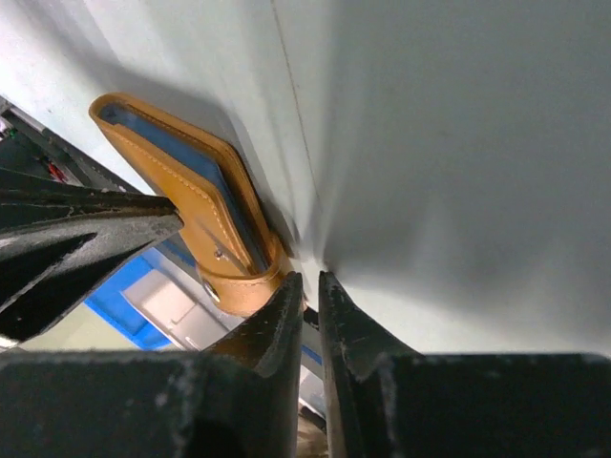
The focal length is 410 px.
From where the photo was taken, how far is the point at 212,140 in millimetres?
124

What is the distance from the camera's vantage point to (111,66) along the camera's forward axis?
0.465ft

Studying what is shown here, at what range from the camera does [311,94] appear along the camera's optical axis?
0.259 feet

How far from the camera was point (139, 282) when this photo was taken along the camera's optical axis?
601 millimetres

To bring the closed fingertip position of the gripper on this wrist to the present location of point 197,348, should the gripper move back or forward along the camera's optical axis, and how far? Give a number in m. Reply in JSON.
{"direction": "forward", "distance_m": 0.449}

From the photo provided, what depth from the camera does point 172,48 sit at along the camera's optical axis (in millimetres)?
102

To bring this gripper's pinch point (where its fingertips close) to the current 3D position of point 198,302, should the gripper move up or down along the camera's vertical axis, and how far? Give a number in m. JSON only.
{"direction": "down", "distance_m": 0.091}

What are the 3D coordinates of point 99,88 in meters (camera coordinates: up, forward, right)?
(0.058, 0.169, -0.085)

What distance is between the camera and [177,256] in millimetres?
352

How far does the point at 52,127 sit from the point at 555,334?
1.219ft

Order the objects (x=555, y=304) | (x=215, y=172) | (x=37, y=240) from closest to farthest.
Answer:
(x=555, y=304)
(x=215, y=172)
(x=37, y=240)

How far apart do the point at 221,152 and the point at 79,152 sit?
0.901 feet

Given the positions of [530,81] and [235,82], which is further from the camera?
[235,82]

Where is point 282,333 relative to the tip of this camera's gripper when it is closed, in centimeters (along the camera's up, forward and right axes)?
(-0.5, -6.1, -0.7)

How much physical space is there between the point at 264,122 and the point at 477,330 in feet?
0.245

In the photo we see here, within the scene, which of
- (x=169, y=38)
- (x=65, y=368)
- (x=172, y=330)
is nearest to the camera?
(x=65, y=368)

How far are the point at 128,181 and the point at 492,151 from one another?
272 mm

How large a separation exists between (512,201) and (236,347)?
2.20 inches

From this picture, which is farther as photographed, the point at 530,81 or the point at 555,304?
the point at 555,304

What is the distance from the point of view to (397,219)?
0.298ft

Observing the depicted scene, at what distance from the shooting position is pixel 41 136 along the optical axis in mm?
411

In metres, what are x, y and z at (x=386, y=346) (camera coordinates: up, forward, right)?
(-0.023, 0.080, 0.016)

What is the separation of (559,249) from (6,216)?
0.515 feet

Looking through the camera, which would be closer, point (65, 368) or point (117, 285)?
point (65, 368)

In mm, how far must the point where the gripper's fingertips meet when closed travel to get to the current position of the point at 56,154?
358

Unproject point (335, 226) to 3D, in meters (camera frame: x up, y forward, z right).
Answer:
(0.001, 0.115, 0.008)

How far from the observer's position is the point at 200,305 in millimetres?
606
